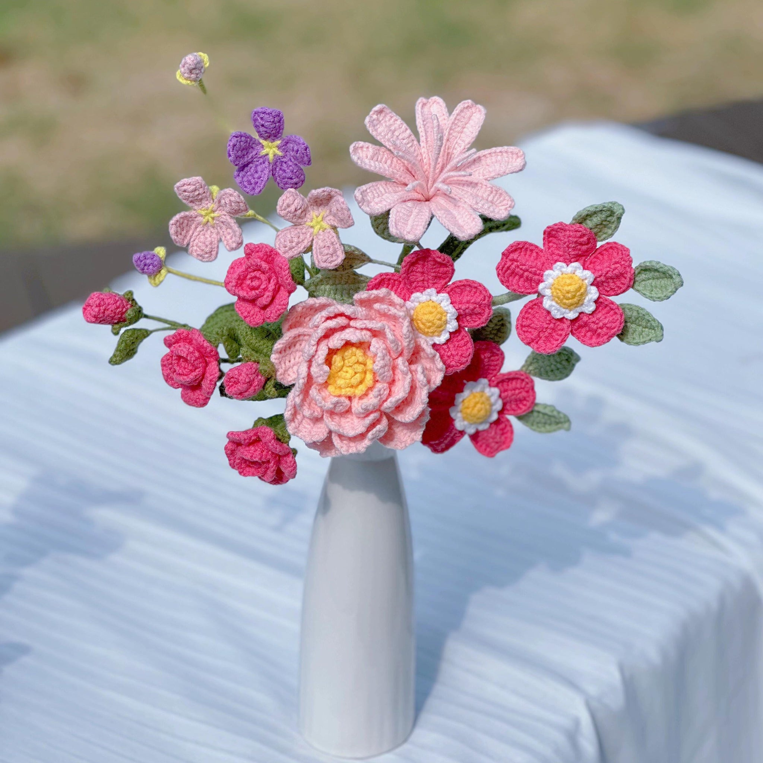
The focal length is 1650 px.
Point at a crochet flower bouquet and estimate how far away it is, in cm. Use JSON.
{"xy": [393, 314], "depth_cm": 95.0}
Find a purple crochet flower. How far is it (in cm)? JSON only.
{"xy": [268, 154], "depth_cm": 95.6}
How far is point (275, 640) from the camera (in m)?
1.249
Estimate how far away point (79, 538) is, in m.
1.338
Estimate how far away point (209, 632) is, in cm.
125.1
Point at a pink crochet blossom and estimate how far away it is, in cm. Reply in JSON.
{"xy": [433, 171], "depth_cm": 97.0}
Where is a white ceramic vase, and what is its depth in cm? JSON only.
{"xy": [358, 612], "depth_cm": 106.3}
